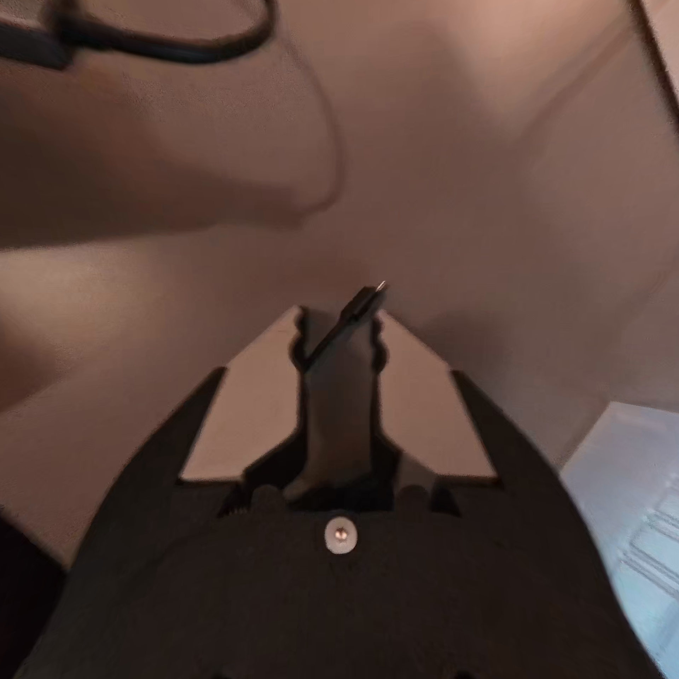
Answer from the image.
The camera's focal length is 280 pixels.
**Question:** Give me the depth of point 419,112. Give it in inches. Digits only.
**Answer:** 6.2

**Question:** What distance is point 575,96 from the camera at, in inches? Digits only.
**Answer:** 7.0

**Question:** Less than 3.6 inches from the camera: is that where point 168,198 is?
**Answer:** No

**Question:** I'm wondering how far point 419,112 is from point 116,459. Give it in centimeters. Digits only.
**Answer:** 24.2

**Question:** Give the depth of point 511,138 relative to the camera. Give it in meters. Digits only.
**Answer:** 0.172

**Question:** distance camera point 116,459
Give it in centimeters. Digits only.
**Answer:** 14.0

